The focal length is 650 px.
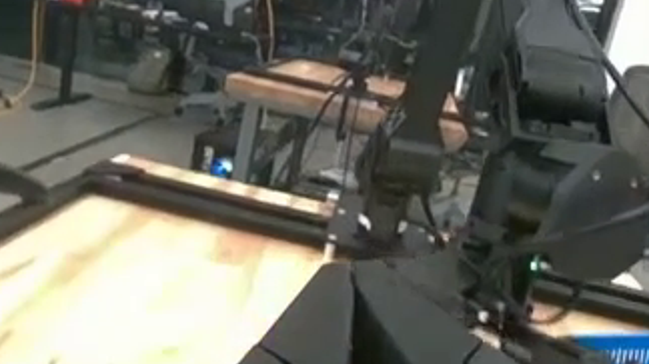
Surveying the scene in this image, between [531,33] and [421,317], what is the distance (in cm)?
43.7

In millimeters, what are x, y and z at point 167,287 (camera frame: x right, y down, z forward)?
(-150, 100, 614)

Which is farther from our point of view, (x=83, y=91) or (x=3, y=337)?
(x=83, y=91)

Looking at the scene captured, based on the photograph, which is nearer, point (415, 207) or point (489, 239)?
point (489, 239)

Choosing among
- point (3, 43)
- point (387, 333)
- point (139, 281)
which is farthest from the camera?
point (3, 43)

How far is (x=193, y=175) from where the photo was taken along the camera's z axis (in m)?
0.95

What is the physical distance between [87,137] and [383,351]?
4289 mm

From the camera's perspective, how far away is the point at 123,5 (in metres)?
4.67

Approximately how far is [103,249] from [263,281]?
0.557ft

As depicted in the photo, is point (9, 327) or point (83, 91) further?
point (83, 91)

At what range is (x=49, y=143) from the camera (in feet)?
12.41

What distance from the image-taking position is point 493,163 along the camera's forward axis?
0.46m

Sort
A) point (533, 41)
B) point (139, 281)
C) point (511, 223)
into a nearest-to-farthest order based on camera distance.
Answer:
point (511, 223), point (533, 41), point (139, 281)

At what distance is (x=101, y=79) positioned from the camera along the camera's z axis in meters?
5.02

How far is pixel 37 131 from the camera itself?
3.95 m

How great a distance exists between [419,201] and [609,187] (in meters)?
0.40

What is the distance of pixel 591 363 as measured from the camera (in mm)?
433

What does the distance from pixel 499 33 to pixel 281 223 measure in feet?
1.32

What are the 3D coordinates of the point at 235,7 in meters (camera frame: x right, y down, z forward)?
(-0.650, -1.270, 4.656)

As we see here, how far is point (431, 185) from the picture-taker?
0.75 meters

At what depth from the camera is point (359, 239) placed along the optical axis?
0.78 metres

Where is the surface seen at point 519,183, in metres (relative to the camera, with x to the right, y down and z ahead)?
(0.126, 0.001, 0.425)

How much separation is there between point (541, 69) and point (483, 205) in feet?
0.34
